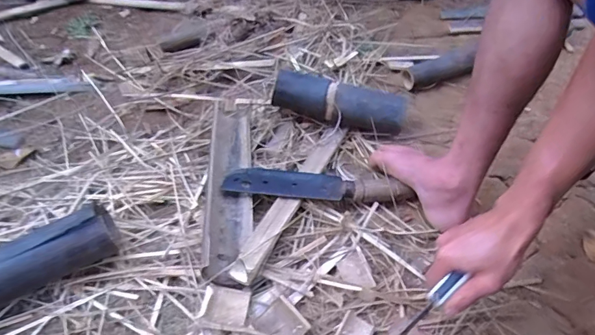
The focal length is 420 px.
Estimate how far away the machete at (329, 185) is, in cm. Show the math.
Opposite edges: (225, 178), (414, 194)
Actual size ≈ 34.5 cm
Size in pixels = sqrt((414 - 225)^2 + (194 - 178)^2) = 190 px
Distance = focal length * actual size / size in pixels = 420 * 34.5 / 190 = 76.3 cm
